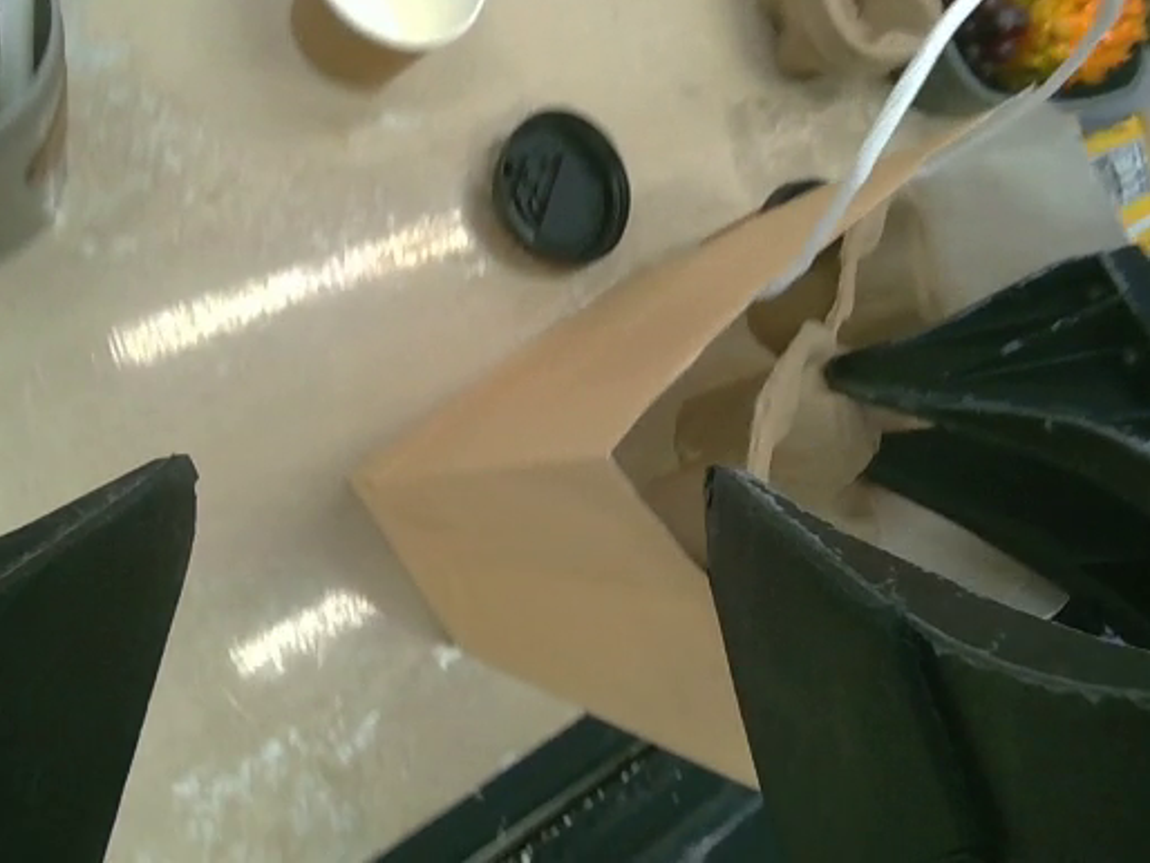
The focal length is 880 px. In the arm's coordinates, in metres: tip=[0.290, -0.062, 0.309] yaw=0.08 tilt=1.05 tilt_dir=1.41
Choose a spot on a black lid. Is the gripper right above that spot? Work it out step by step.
Black lid: pixel (560, 179)
Spot straight below the gripper: (223, 476)
Offset right in the picture ≈ 0.180 m
Offset up in the picture ≈ 0.172 m
Picture right, in the arm's axes = (cos(yaw), sin(yaw)) = (cos(0.08), sin(0.08)) = (0.997, 0.080)
Picture up, in the arm's axes = (-sin(yaw), cos(yaw)) = (-0.080, 0.997)
Move = offset right × picture right + offset up × picture up = 0.180 × (0.997, 0.080) + 0.172 × (-0.080, 0.997) = (0.166, 0.186) m
Target = tip + move = (0.290, -0.062) + (0.166, 0.186) = (0.456, 0.124) m
Distance to move = √(0.166² + 0.186²) = 0.249 m
Lined up (within 0.02 m)? 0.249 ≥ 0.02, so no
